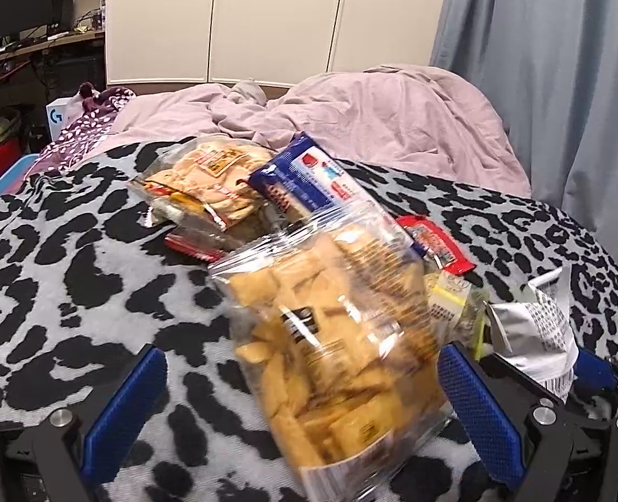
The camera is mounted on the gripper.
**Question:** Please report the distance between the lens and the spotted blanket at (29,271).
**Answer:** about 17.4 cm

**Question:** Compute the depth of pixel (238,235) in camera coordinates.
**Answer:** about 19.8 cm

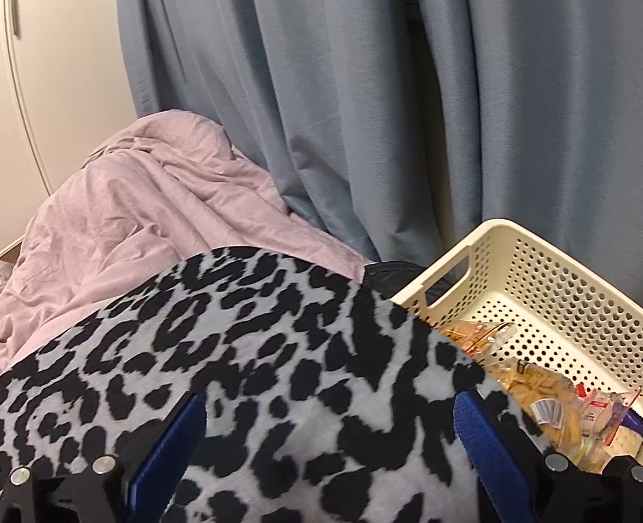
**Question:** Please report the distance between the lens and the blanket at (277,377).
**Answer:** about 19.3 cm

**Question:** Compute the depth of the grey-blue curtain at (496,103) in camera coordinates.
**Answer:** about 26.4 cm

